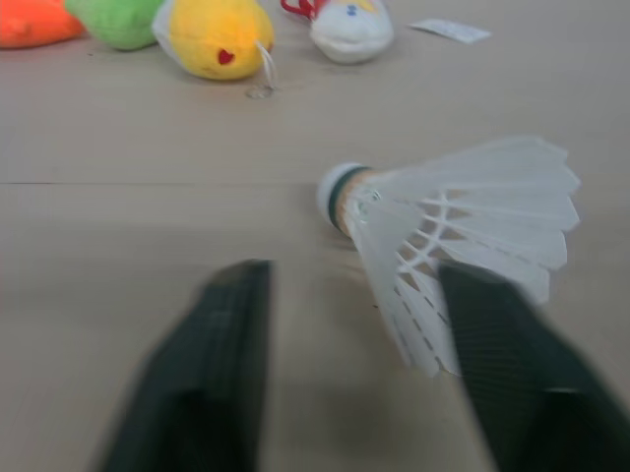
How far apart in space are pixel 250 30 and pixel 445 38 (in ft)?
0.61

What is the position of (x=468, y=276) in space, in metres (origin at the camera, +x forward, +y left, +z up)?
(0.085, -0.034, -0.009)

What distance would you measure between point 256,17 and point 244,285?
0.797 ft

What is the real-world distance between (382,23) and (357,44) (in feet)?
0.10

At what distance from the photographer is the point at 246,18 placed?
0.836 feet

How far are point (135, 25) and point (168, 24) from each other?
0.09 metres

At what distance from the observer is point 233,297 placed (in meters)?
0.07

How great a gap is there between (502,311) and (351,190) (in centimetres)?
8.0

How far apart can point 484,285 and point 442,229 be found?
0.06m

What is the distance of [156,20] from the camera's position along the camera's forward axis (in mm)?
274

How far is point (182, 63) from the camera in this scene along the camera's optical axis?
27.4 centimetres

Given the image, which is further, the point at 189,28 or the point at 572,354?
the point at 189,28

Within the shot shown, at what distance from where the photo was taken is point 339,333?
116 mm

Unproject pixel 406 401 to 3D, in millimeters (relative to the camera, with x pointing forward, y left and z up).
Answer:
(92, -21, -40)

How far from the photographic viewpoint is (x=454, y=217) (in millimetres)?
135

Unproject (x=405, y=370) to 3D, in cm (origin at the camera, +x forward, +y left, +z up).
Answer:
(10.4, -2.4, -3.6)

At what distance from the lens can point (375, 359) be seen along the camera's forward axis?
107 mm

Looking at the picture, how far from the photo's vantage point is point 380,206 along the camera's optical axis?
0.431ft

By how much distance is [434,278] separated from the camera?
0.12m
